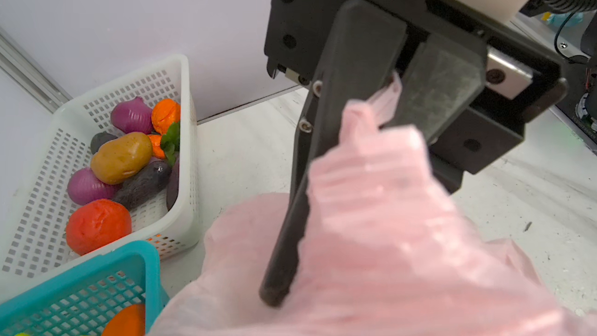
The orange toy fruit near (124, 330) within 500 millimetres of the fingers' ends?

Yep.

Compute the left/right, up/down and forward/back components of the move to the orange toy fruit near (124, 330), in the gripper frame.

Left: 160 millimetres; down: 200 millimetres; forward: 131 millimetres.

